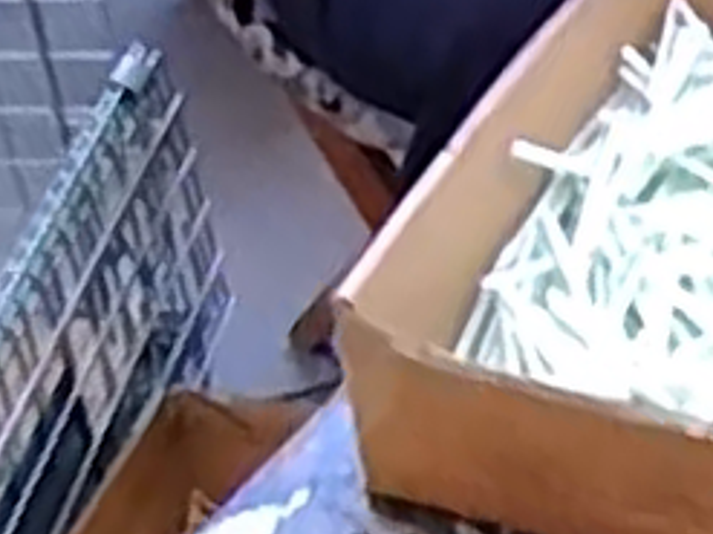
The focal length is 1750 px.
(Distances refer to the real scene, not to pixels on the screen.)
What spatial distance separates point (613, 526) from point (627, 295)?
0.392 ft

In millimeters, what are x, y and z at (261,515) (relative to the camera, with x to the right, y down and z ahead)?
(-34, 90, 648)

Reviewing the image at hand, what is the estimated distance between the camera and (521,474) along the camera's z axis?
1.994 feet

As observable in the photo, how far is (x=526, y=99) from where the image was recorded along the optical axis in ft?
2.310

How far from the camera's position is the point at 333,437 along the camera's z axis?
67.4 centimetres

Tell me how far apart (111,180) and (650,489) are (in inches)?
29.90

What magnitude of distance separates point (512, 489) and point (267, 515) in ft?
0.308

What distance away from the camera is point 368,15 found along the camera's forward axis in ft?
3.860

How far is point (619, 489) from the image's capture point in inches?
22.69

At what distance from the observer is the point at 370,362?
0.618 meters

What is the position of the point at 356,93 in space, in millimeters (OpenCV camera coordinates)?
(0, -122, 1238)

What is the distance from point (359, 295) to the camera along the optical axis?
24.00 inches

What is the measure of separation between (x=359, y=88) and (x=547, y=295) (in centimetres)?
56.6

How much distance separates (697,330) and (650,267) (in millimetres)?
42

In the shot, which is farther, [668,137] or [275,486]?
[668,137]

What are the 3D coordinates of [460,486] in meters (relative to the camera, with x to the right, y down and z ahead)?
(0.037, 0.078, 0.626)

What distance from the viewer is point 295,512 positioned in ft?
2.144

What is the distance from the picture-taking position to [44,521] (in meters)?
1.130

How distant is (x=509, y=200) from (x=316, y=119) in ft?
2.068
